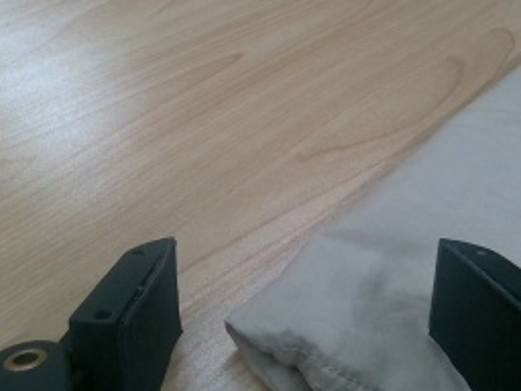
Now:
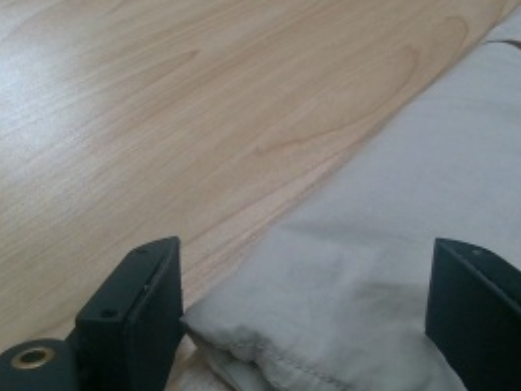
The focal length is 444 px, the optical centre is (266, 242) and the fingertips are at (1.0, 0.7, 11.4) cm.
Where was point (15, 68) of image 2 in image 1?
[65, 64]
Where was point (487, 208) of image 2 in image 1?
out of view
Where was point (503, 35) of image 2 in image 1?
out of view
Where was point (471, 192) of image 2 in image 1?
[516, 208]
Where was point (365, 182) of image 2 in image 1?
[410, 192]
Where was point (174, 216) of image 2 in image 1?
[216, 217]
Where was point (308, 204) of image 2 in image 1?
[350, 212]
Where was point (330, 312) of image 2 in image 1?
[375, 321]
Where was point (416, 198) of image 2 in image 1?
[461, 211]
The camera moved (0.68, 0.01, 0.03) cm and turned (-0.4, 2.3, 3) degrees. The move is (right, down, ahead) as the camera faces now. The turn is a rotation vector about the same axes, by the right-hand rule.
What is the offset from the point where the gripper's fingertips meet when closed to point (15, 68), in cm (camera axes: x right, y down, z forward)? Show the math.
Match in image 1: (65, 64)
Lens distortion: small
Without the rotation = (65, 64) rotated by (0.4, -2.3, -3) degrees = (33, 68)
Parallax in x = 33 - 15 = 18 px
Pixels from centre = 33 - 266 = -233 px
Depth = (focal length * move right - pixels from centre * move ahead) / parallax = (444 * 0.68 - (-233) * 0.03) / 18 = (301.92 - (-6.99)) / 18 = 308.91 / 18 = 17.2 cm
Right of the camera ~ -9.9 cm
Down from the camera ~ -6.8 cm
From the fingertips = (right, down, depth) - fingertips = (-9.9, -6.8, 17.2) - (1.0, 0.7, 11.4) = (-10.9, -7.5, 5.8) cm
Would closing now pinch that exact spot? no
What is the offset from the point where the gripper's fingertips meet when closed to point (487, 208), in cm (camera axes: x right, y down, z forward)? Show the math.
Match in image 1: out of view, so can't triangulate
Depth ~ 13.0 cm
Right of the camera = (x - centre x) * depth / focal length = (487 - 266) * 13.0 / 444 = 6.5 cm
Down from the camera = (y - centre y) * depth / focal length = (208 - 242) * 13.0 / 444 = -1.0 cm
From the fingertips = (right, down, depth) - fingertips = (6.5, -1.0, 13.0) - (1.0, 0.7, 11.4) = (5.5, -1.7, 1.6) cm
Would closing now pinch that exact spot? no
